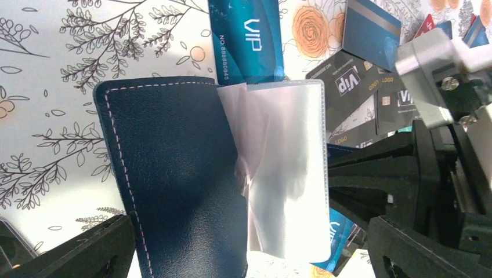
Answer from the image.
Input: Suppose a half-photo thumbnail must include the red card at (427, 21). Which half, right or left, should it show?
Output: Right
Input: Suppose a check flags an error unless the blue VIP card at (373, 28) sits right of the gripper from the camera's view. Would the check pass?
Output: Yes
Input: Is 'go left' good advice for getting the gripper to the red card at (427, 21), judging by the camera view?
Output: No
